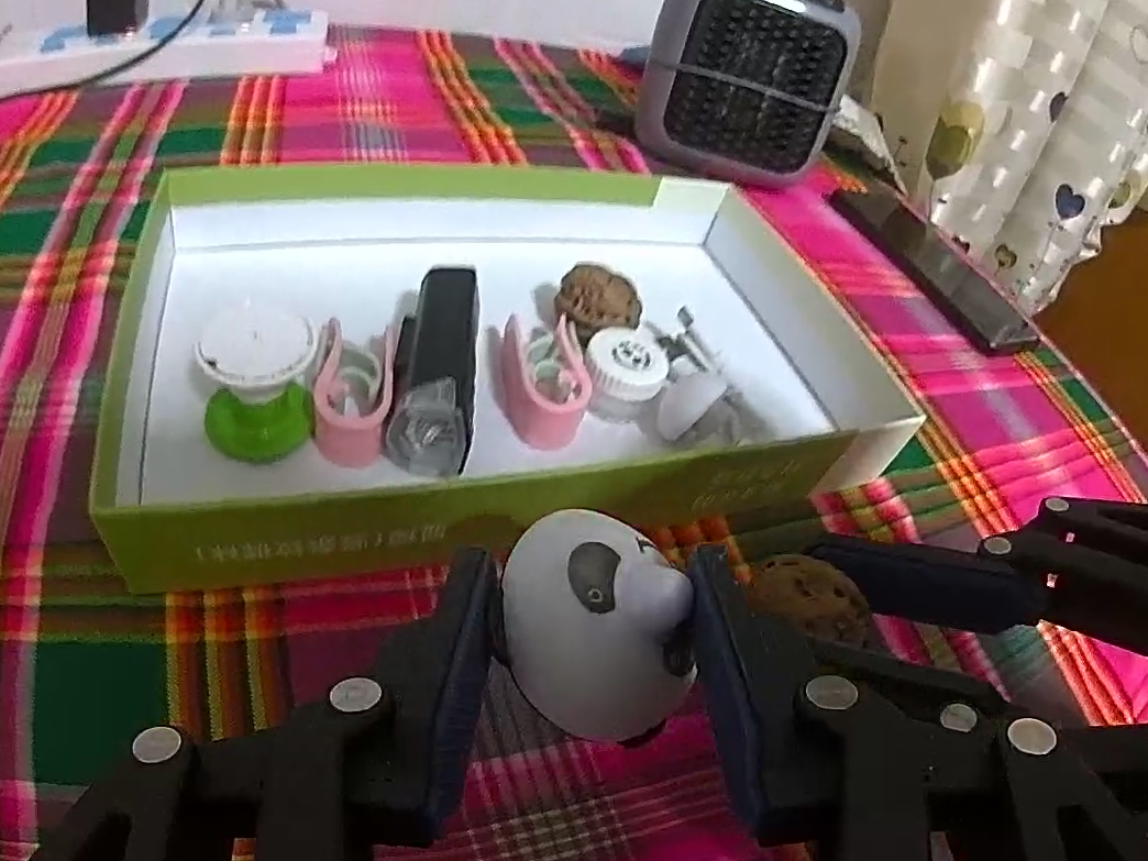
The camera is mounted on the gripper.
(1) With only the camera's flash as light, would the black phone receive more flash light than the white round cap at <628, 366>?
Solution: No.
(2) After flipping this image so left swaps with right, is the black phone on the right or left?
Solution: Left.
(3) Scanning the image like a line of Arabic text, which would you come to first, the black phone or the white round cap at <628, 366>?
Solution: The black phone.
